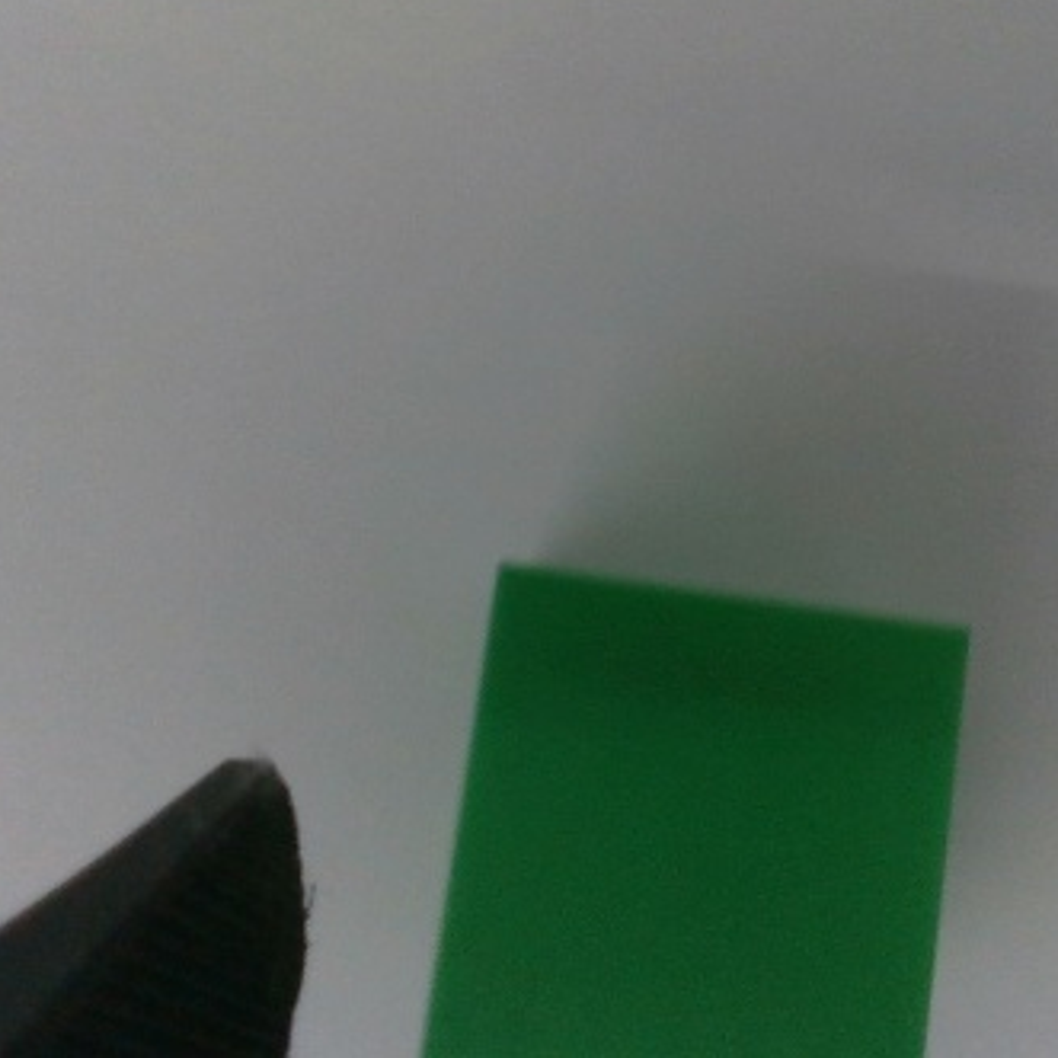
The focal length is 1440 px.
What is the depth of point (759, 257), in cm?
19.4
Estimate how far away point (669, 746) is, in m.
0.143
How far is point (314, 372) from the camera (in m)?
0.188
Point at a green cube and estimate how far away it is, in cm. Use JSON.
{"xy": [695, 912], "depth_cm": 14.0}
